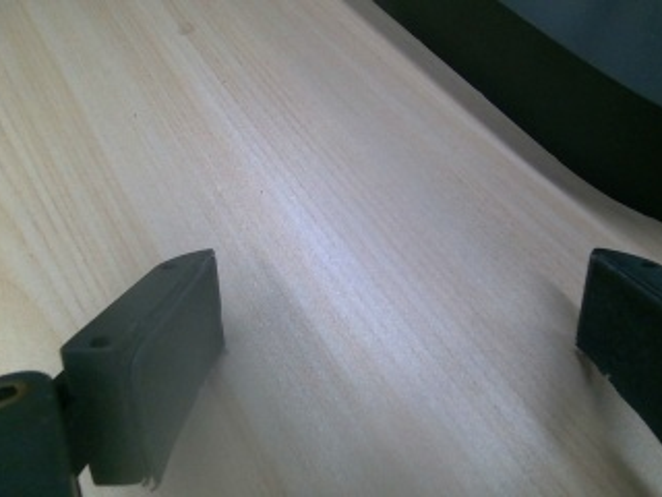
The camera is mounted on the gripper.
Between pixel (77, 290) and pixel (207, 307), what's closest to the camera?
pixel (207, 307)
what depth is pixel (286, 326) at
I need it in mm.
104
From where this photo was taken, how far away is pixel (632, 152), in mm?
101
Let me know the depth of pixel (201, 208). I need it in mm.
121
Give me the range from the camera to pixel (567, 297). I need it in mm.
102
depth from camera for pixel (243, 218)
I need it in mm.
119
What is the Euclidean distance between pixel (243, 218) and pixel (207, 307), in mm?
39
